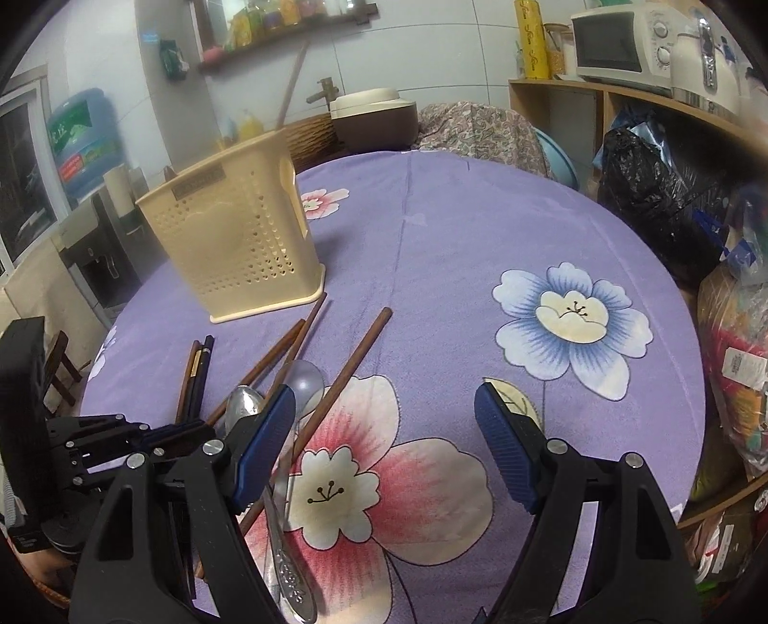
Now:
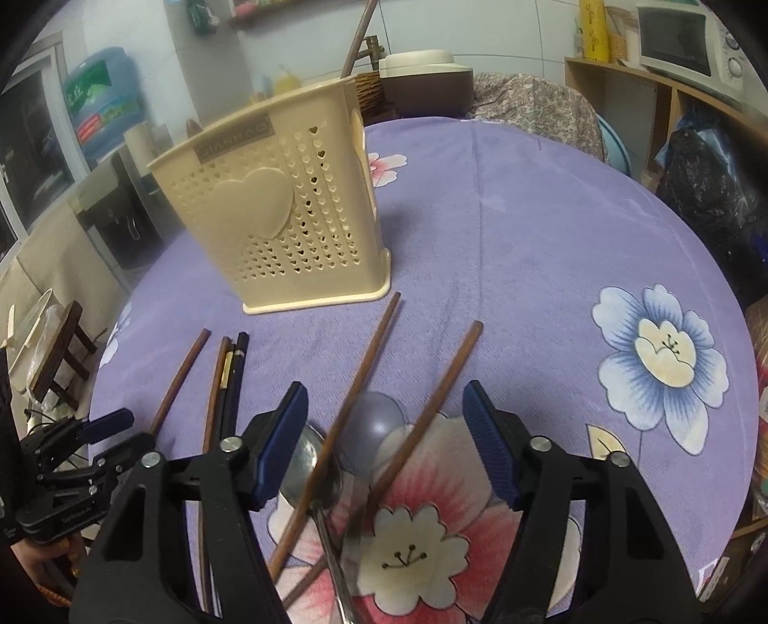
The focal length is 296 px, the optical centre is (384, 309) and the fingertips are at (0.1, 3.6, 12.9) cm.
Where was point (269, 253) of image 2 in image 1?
[227, 269]
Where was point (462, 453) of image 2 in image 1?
[371, 404]
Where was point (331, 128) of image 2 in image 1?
[263, 173]
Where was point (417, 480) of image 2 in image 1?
[334, 427]
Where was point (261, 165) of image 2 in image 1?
[218, 200]
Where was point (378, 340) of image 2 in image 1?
[307, 329]
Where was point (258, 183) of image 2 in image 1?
[217, 215]
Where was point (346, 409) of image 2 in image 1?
[280, 378]
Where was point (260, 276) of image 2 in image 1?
[222, 289]
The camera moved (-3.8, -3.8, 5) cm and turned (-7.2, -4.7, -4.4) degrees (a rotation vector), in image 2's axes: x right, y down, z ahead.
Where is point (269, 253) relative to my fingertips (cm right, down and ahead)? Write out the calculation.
In image 1: (227, 269)
Lens distortion: too large to triangulate
Depth ≈ 19.1 cm
Right of the camera ≈ -8.0 cm
Down from the camera ≈ -3.9 cm
From the fingertips = (right, down, depth) − fingertips = (-8.0, -3.9, 19.1) − (0.1, 3.6, 12.9) = (-8.1, -7.5, 6.2) cm
Between the fingers? no
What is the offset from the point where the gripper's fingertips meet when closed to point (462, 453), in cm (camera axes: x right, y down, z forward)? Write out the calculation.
In image 1: (371, 404)
Lens distortion: too large to triangulate
Depth ≈ 13.8 cm
Right of the camera ≈ 4.1 cm
Down from the camera ≈ 7.6 cm
From the fingertips = (right, down, depth) − fingertips = (4.1, 7.6, 13.8) − (0.1, 3.6, 12.9) = (4.0, 4.0, 0.9) cm
Between the fingers? no
